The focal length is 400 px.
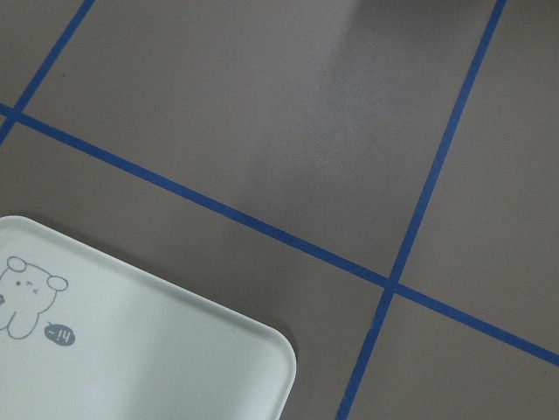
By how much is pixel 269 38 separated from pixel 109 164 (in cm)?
20.9

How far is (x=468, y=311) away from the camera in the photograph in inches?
14.95

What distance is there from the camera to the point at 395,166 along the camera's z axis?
40.4 centimetres

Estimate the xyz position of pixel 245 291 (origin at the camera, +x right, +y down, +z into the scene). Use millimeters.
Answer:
(-31, 77, 372)

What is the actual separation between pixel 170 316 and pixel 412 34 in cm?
38.0

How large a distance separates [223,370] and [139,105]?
26.5 centimetres

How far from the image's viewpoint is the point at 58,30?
413 millimetres

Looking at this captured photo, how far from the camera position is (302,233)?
1.266 ft

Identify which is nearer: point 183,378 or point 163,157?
point 183,378

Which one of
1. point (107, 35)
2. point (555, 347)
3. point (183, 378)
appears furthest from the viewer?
point (107, 35)

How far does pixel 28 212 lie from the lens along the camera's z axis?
0.38 m

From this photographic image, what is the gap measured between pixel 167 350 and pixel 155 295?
0.161 ft

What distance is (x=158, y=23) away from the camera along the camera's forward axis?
0.42 metres

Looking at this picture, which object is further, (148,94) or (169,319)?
(148,94)

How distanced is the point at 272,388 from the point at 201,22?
14.51 inches

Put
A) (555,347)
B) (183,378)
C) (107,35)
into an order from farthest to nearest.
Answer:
(107,35) > (555,347) > (183,378)

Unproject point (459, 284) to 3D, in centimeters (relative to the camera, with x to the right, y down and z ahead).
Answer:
(17.2, 7.3, 38.4)

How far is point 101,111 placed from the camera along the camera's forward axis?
15.68 inches

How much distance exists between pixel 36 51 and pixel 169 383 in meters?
0.35

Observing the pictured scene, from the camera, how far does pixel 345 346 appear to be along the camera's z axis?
0.37 m

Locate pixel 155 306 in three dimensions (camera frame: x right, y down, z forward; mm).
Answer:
(-112, 88, 362)

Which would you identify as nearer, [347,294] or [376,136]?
[347,294]

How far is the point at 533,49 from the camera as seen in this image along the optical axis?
440 millimetres
